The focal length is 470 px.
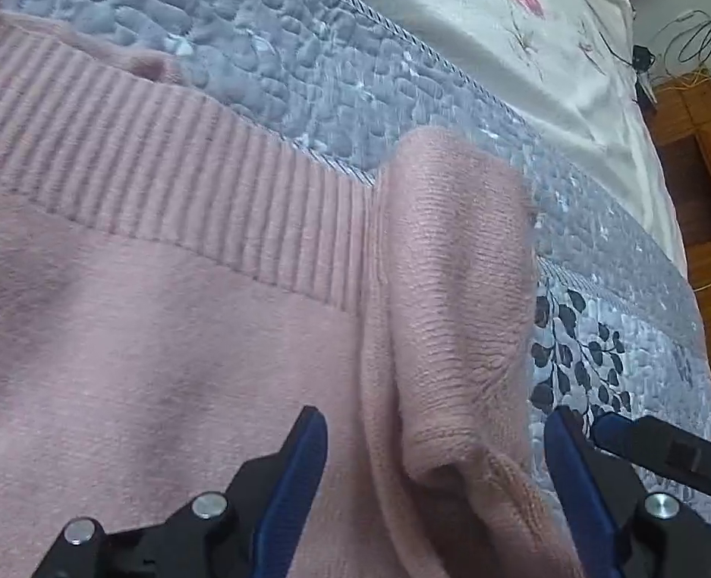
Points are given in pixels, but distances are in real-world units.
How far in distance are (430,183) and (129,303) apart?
0.438 ft

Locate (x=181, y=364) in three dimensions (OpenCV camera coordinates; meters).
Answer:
(-0.060, 0.025, 0.151)

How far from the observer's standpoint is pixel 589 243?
0.42 metres

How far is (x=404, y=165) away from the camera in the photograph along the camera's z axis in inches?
8.38

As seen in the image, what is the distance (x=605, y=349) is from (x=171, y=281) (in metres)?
0.37

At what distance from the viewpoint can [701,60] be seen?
154.1 centimetres

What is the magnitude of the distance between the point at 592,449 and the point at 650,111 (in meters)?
1.99

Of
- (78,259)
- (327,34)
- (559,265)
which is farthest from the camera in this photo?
(559,265)

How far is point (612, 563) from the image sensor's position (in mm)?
60

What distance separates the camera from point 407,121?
32.4 centimetres

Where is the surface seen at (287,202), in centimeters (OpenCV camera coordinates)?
(-3.0, -3.7, 19.9)

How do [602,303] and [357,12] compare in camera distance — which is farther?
[602,303]

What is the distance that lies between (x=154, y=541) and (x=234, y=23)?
0.905 feet

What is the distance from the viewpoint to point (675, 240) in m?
0.73

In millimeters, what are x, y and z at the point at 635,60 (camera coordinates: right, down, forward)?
(1023, -898, 1391)

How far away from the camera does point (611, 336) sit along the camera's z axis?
394mm

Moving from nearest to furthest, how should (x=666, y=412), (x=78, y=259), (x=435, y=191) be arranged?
(x=78, y=259) → (x=435, y=191) → (x=666, y=412)

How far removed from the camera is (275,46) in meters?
0.27

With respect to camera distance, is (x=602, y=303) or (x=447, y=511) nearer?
(x=447, y=511)

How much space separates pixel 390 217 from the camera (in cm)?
20.6

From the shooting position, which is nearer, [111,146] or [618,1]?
[111,146]

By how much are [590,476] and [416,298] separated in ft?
0.34

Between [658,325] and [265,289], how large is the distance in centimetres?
50.5
